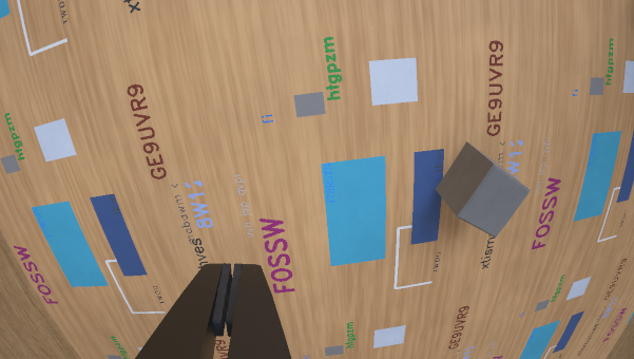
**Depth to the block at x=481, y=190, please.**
Around 19.6 centimetres

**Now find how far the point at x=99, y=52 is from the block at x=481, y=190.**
Around 23.6 centimetres

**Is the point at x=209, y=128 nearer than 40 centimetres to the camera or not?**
Yes

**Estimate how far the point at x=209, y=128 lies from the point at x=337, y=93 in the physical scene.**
Around 7.7 centimetres

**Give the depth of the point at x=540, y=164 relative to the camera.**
Around 23.7 centimetres

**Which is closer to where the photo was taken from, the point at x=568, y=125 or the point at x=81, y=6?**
The point at x=81, y=6

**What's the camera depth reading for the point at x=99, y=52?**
Around 17.6 centimetres

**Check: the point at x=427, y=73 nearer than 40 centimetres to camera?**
Yes

